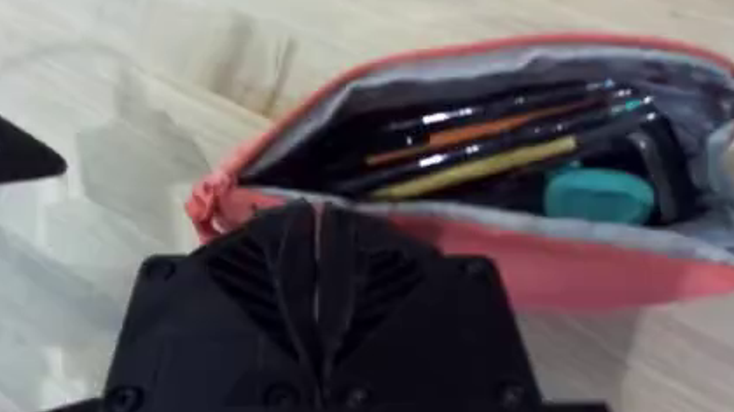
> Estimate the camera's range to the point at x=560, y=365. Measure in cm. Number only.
31.1
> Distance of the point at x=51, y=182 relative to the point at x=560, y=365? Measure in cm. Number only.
30.5
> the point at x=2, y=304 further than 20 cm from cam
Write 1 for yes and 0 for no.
1
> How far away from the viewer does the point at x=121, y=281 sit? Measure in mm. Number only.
368
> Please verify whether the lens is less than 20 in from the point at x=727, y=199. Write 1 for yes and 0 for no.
1
